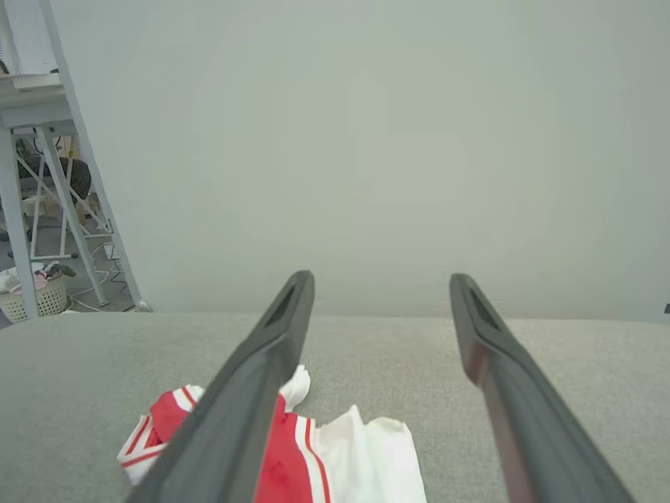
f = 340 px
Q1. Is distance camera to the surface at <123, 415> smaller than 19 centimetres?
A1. no

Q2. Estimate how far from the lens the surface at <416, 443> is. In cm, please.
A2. Looking through the camera, the surface at <416, 443> is about 28 centimetres away.

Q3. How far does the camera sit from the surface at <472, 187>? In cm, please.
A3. Measured from the camera, the surface at <472, 187> is 58 centimetres away.

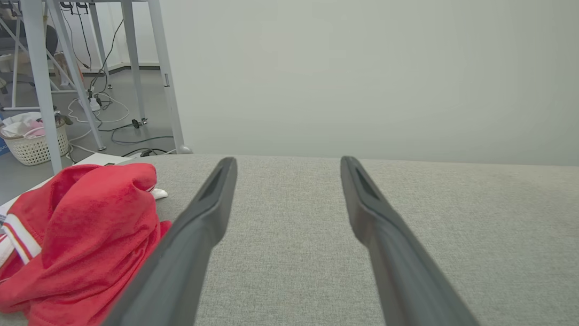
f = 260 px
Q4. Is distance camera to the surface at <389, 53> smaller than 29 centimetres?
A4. no

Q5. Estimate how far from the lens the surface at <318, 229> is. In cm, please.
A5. Looking through the camera, the surface at <318, 229> is about 32 centimetres away.

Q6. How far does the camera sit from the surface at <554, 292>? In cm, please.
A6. Measured from the camera, the surface at <554, 292> is 25 centimetres away.

